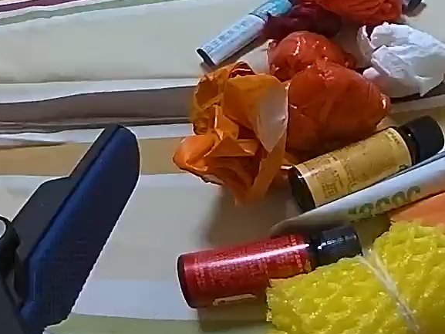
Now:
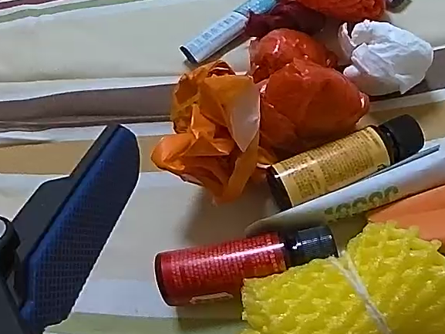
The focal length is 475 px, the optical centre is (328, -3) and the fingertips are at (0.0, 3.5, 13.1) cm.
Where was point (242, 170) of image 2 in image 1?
[267, 170]
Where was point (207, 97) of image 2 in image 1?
[231, 98]
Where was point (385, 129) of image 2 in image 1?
[406, 130]
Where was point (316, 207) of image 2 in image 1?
[340, 207]
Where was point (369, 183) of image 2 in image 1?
[392, 183]
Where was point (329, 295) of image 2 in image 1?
[359, 293]
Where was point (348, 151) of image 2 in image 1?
[371, 152]
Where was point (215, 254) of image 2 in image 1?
[239, 255]
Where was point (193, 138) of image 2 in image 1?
[217, 139]
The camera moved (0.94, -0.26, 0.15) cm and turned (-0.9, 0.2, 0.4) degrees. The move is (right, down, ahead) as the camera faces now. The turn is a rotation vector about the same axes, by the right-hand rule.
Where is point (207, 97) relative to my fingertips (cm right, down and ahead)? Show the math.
In image 1: (231, 98)
Lens distortion: too large to triangulate
Depth by eye ~ 18.6 cm
Right of the camera ~ -4.9 cm
Down from the camera ~ 4.1 cm
From the fingertips = (right, down, depth) - fingertips = (-4.9, 4.1, 18.6) - (0.0, 3.5, 13.1) = (-4.9, 0.6, 5.5) cm
Between the fingers? no
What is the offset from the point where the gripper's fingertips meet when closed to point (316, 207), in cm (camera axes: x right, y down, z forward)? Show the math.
In image 1: (340, 207)
Lens distortion: significant, but it mostly cancels in the depth
With the camera's turn undone = (340, 207) rotated by (0.9, -0.2, -0.4) degrees = (340, 198)
Disparity in x = 340 - 316 = 24 px
Pixels from centre = 340 - 328 = 12 px
Depth = (focal length * move right - pixels from centre * move ahead) / disparity = (475 * 0.94 - 12 * 0.15) / 24 = (446.5 - 1.8) / 24 = 444.7 / 24 = 18.5 cm
Right of the camera ~ -0.5 cm
Down from the camera ~ 8.8 cm
From the fingertips = (right, down, depth) - fingertips = (-0.5, 8.8, 18.5) - (0.0, 3.5, 13.1) = (-0.5, 5.3, 5.4) cm
Between the fingers? no
